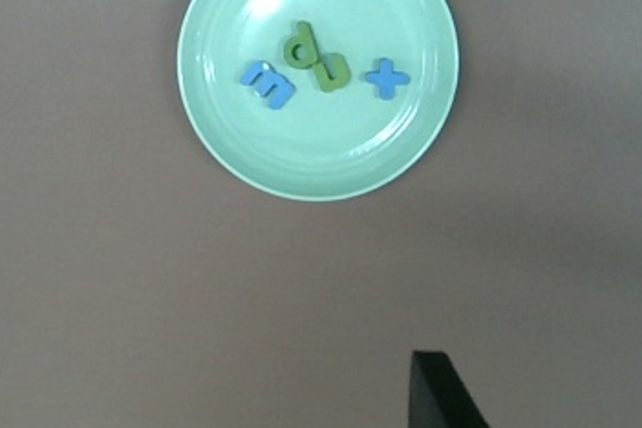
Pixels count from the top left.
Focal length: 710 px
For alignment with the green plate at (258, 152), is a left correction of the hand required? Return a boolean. False
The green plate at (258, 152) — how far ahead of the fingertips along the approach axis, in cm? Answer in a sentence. Moving straight along its axis, the tool tip reaches the level of the green plate at (258, 152) after 37.4 centimeters.
